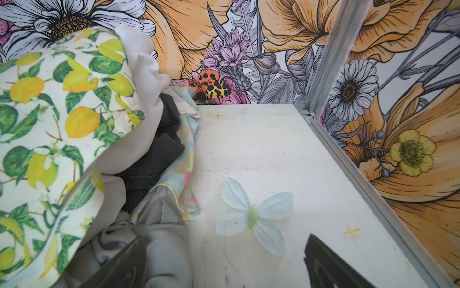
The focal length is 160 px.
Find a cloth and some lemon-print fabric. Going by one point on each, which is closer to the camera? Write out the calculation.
Cloth: pixel (168, 272), depth ≈ 14.5 cm
Lemon-print fabric: pixel (71, 108), depth ≈ 11.6 cm
Compare the depths: 11.6 < 14.5
Closer: lemon-print fabric
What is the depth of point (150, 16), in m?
0.327
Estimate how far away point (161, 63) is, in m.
0.381
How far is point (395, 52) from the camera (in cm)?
26.4
